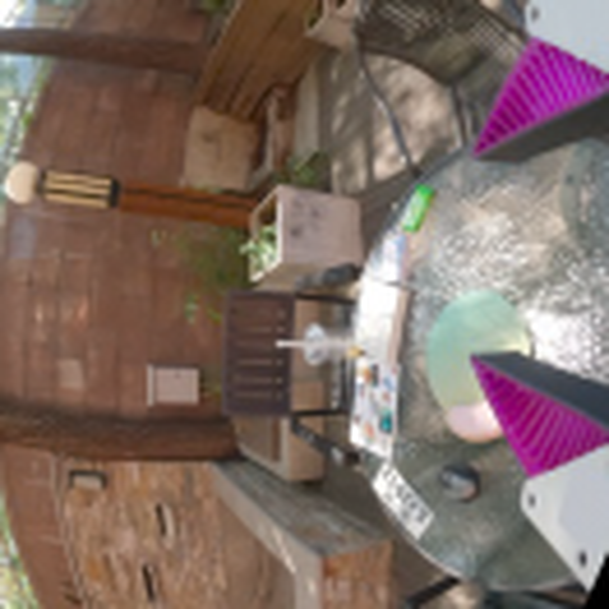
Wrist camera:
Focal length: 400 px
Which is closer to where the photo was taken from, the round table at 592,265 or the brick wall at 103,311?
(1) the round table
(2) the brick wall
(1) the round table
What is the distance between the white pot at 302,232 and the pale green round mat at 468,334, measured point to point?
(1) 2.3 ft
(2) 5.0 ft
(2) 5.0 ft
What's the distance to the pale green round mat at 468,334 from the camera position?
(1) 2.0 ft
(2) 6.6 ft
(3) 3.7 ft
(1) 2.0 ft
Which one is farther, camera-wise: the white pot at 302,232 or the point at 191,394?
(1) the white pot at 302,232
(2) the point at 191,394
(2) the point at 191,394
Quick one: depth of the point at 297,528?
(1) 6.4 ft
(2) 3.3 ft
(1) 6.4 ft
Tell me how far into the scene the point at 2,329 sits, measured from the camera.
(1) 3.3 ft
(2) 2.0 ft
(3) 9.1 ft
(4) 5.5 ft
(3) 9.1 ft
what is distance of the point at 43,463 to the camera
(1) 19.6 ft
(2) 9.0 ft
(2) 9.0 ft
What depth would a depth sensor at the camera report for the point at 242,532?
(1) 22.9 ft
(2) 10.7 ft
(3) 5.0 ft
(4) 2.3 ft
(2) 10.7 ft
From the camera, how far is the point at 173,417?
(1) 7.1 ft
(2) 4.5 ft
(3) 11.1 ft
(3) 11.1 ft
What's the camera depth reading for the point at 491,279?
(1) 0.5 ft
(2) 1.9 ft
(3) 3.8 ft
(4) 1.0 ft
(2) 1.9 ft
